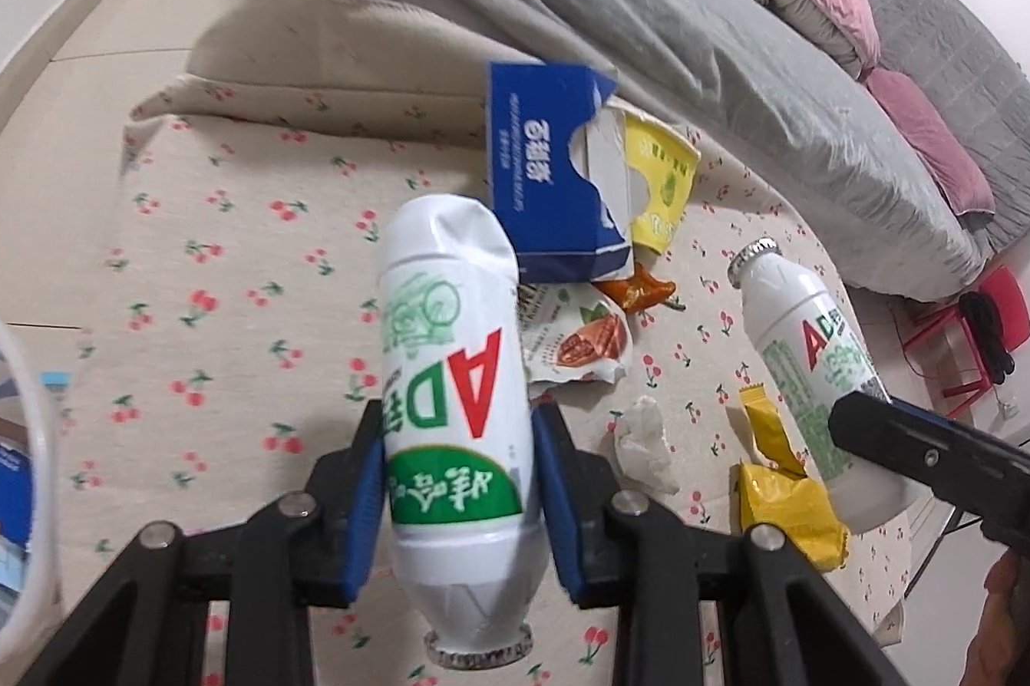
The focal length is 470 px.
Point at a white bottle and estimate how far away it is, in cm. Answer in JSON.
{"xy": [470, 552], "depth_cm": 8.6}
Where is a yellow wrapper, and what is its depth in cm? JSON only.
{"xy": [780, 496], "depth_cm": 19.9}
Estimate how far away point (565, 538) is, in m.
0.077
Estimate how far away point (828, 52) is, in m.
0.932
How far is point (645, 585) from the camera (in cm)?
5.7
